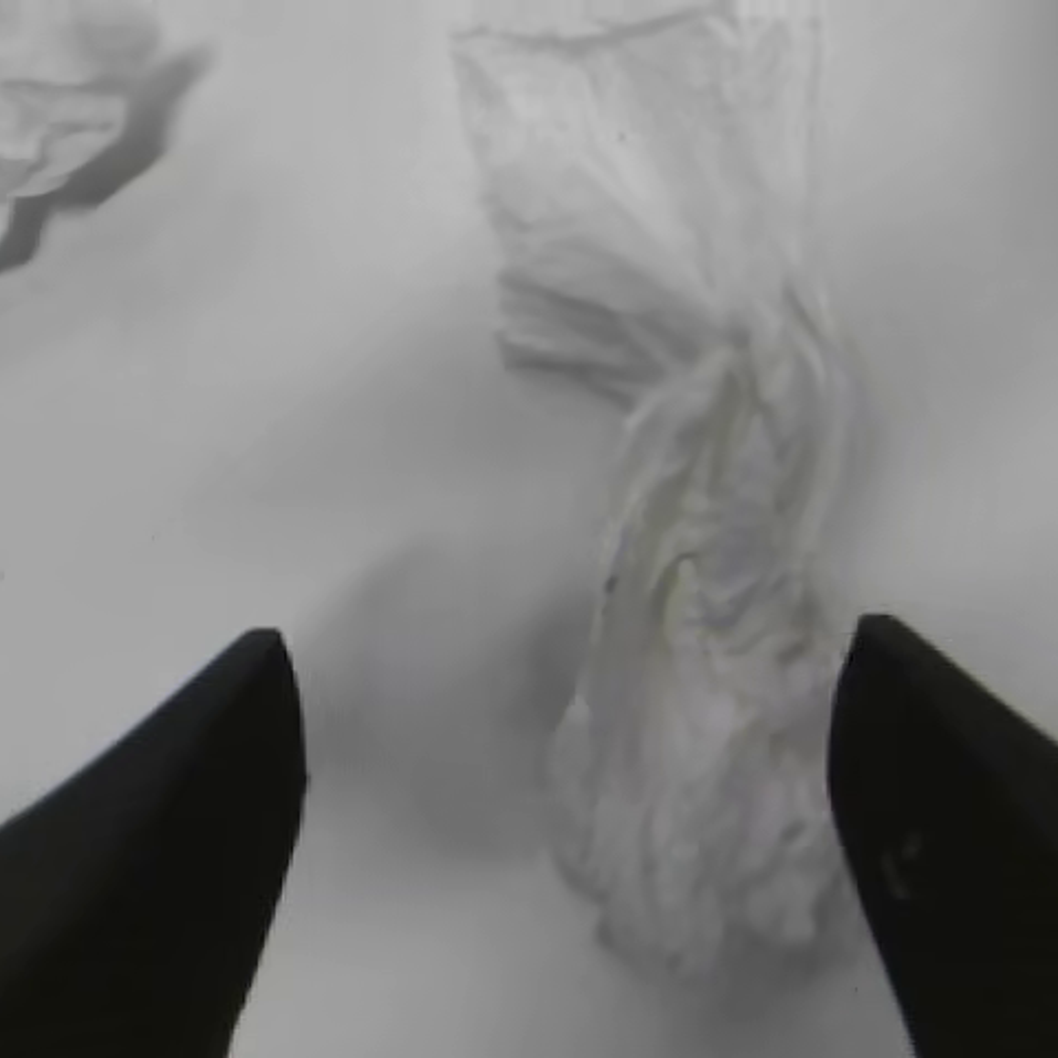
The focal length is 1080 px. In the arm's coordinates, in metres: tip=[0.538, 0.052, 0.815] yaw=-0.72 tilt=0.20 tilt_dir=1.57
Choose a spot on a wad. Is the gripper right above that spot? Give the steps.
Wad: at (697, 640)
Where the gripper would land: (589, 628)
Offset right in the image ≈ 0.014 m
Offset up in the image ≈ -0.002 m
Image right, in the arm's axes = (cos(yaw), sin(yaw)) = (cos(-0.72), sin(-0.72)) = (0.752, -0.659)
Image up, in the arm's axes = (-sin(yaw), cos(yaw)) = (0.659, 0.752)
Move = offset right · image right + offset up · image up = 0.014 · (0.752, -0.659) + (-0.002) · (0.659, 0.752) = (0.009, -0.011) m
Goal = tip + move = (0.538, 0.052) + (0.009, -0.011) = (0.547, 0.041) m
Distance to move = √(0.009² + (-0.011)²) = 0.014 m
Lined up (within 0.02 m)? 0.014 < 0.02, so yes
